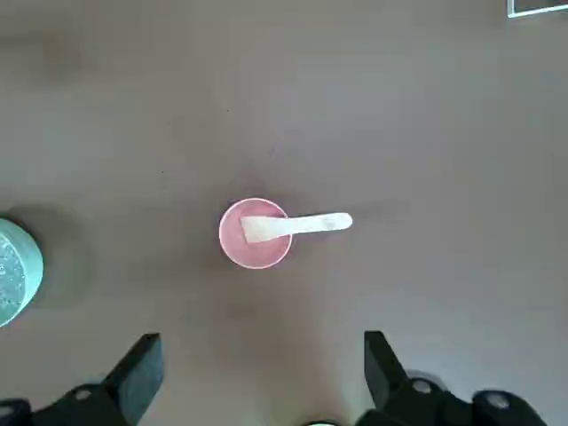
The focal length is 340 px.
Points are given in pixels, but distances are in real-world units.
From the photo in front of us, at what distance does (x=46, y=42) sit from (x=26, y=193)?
0.260m

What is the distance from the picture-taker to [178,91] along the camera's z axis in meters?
0.573

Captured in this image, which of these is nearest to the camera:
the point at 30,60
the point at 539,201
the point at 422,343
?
the point at 30,60

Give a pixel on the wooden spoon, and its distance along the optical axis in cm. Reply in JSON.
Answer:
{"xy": [319, 223], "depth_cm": 52.6}

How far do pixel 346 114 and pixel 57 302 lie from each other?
0.644m

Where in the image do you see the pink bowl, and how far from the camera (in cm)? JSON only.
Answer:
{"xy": [233, 248], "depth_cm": 58.7}

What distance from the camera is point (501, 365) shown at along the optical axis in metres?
0.674

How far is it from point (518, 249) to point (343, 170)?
35.7cm

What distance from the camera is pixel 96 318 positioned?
66.2 centimetres

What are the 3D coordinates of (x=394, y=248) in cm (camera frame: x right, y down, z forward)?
(19.9, 6.1, 62.7)

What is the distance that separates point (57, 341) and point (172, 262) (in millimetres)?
294

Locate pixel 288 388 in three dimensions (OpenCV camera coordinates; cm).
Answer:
(0.7, 35.2, 69.1)

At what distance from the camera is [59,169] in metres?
0.603

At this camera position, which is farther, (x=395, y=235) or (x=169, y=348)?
(x=169, y=348)

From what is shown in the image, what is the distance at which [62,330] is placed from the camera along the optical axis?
0.669 meters

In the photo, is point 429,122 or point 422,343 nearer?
point 429,122

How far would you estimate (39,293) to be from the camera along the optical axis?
652 millimetres

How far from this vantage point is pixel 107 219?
621 millimetres

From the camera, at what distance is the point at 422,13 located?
0.545 meters
